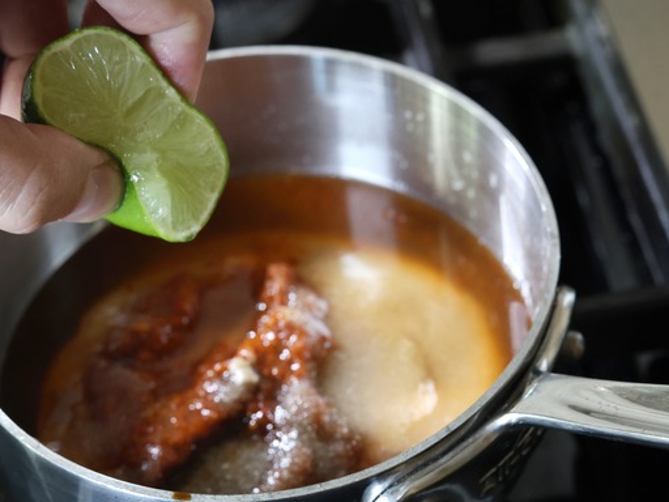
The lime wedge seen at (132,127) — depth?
0.409 m
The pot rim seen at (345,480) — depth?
0.350 m
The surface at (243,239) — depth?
0.493 m
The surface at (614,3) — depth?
0.545 m
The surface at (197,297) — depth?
0.465 m
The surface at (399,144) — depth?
0.489 m
